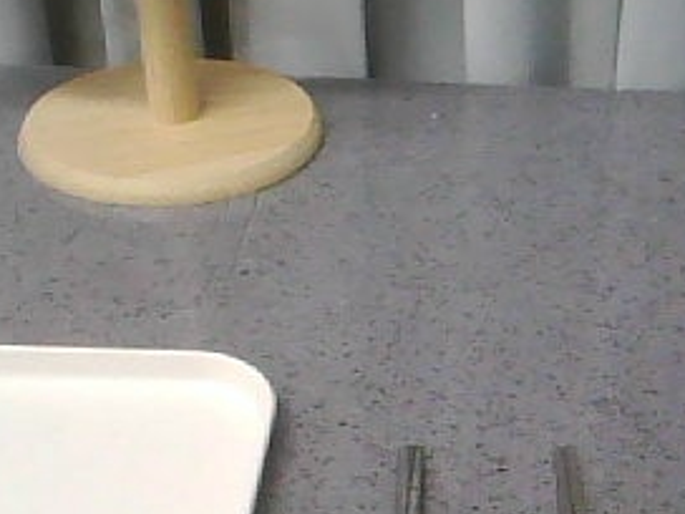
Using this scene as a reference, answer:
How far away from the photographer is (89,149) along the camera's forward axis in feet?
2.048

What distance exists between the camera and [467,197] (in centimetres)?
60.4

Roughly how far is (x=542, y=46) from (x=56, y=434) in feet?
1.228

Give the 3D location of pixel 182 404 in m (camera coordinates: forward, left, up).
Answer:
(0.471, 0.059, -0.055)

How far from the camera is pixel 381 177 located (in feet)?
2.042

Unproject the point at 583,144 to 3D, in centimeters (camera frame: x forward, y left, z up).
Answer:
(64.8, -12.7, 6.0)

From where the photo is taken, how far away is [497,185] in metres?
0.613

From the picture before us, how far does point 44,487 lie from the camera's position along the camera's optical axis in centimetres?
43.5

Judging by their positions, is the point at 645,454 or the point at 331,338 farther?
the point at 331,338

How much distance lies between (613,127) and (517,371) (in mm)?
228

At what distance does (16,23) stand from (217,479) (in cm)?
39.4

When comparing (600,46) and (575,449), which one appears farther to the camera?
(600,46)

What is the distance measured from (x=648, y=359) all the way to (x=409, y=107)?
9.86 inches

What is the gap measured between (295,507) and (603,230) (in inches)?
8.85

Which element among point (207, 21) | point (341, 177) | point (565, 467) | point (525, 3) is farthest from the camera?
point (207, 21)

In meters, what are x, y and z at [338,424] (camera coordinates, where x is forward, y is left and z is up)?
(0.461, 0.001, -0.062)

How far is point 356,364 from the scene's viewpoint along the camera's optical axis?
1.615ft

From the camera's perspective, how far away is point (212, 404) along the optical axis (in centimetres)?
47.0

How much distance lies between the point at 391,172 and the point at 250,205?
75 millimetres

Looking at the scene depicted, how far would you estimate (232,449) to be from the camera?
44.8cm

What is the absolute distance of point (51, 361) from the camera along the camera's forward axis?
484 millimetres

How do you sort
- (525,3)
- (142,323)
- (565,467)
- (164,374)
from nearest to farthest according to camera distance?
1. (565,467)
2. (164,374)
3. (142,323)
4. (525,3)

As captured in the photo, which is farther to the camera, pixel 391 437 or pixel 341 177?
pixel 341 177
